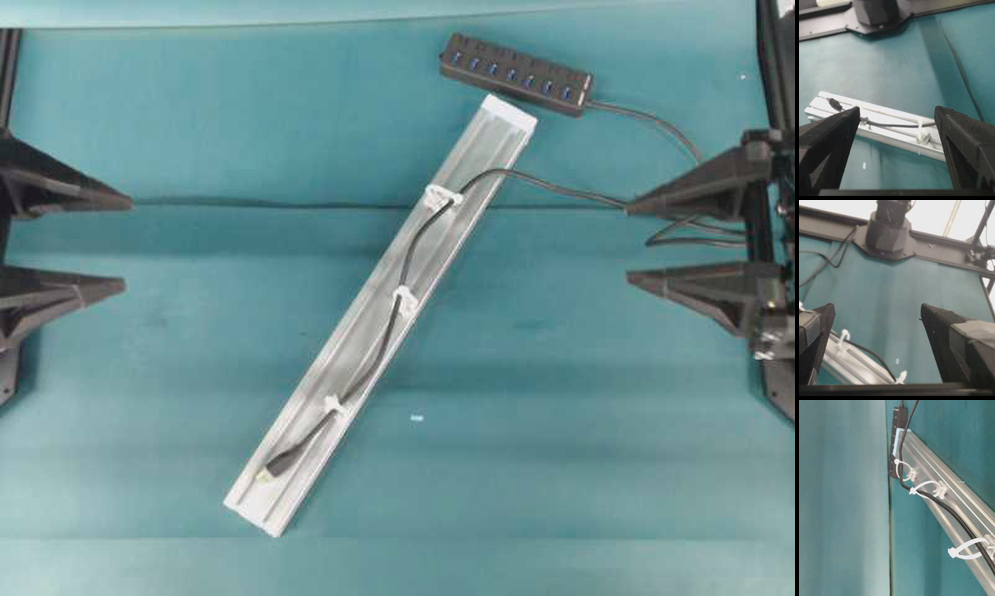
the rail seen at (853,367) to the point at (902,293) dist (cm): 28.5
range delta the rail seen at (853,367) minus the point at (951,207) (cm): -103.3
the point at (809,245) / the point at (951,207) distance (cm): 98.6
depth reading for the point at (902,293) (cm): 67.8
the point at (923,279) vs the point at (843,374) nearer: point at (843,374)
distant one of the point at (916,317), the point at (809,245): point at (809,245)
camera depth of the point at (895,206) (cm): 74.3
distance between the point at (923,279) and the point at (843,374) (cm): 40.2
